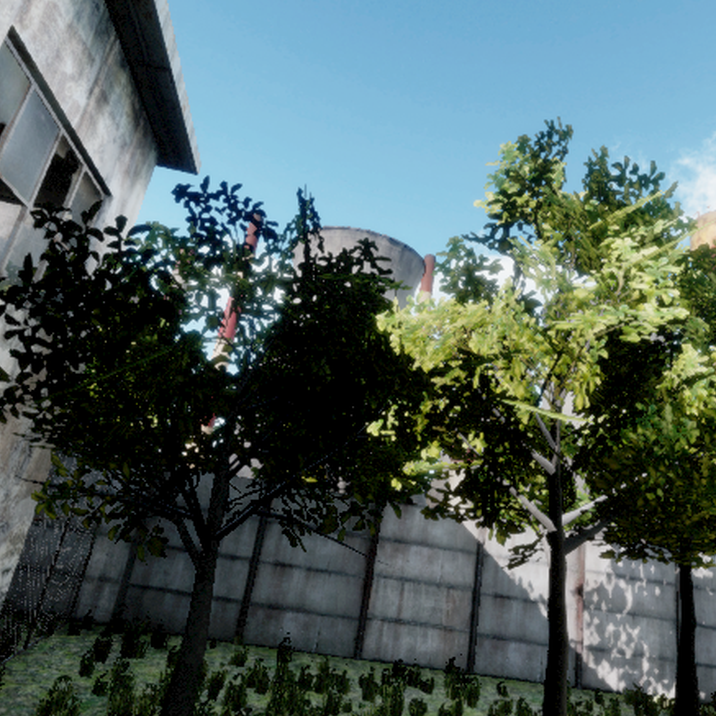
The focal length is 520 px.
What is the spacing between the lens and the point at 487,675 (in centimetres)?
1381

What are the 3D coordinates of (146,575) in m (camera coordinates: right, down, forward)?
(-5.03, 5.14, 13.25)

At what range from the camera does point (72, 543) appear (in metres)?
13.2

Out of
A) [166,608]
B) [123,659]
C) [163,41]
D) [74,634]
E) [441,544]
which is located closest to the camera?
[163,41]

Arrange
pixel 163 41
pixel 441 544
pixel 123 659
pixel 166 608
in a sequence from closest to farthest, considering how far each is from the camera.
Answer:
1. pixel 163 41
2. pixel 123 659
3. pixel 166 608
4. pixel 441 544

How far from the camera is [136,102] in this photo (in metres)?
9.28

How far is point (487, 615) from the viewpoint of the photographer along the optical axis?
14.1 meters

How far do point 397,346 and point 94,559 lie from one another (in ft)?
34.2

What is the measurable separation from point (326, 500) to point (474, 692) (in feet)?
28.4

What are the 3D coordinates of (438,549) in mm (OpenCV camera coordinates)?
(2172, 5002, 14311)

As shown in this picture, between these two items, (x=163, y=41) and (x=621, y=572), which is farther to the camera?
(x=621, y=572)

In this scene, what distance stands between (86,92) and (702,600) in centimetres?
1883

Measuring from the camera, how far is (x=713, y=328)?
1174cm

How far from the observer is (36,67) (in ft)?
20.7

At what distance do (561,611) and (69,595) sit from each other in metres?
11.2

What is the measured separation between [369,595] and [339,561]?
111 cm

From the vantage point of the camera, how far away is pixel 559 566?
24.5ft

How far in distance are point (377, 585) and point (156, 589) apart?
5379mm

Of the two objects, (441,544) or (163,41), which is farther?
(441,544)

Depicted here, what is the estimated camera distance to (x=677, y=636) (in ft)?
48.0

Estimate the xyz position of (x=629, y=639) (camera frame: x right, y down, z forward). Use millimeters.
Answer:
(7318, 7453, 14453)

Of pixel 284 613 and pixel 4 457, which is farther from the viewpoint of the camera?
pixel 284 613

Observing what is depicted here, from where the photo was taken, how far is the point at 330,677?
11.0 m
